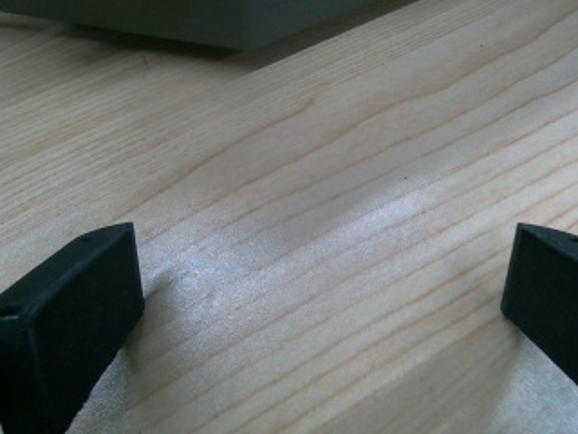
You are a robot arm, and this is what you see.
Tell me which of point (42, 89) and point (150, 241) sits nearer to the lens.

Depth-wise, of point (42, 89) and point (150, 241), the nearer is point (150, 241).

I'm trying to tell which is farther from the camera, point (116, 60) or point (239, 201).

Of point (116, 60) and point (239, 201), the one farther from the camera is point (116, 60).

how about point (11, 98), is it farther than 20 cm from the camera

nope

